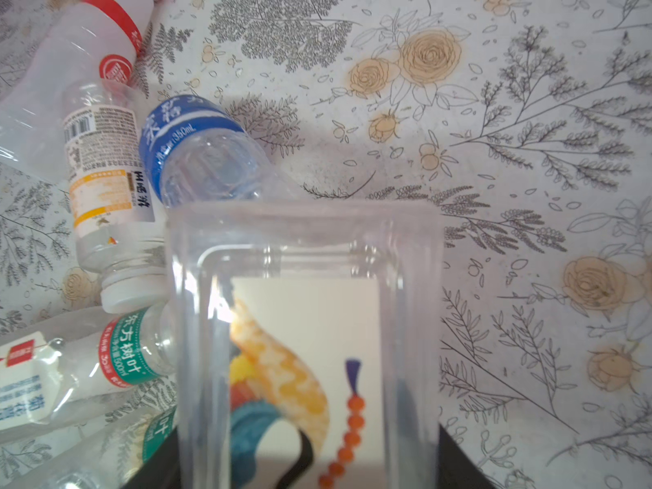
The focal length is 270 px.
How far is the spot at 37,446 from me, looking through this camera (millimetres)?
204
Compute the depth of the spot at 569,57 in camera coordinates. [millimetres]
173
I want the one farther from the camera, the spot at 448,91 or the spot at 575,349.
spot at 448,91
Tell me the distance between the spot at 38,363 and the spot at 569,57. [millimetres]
348
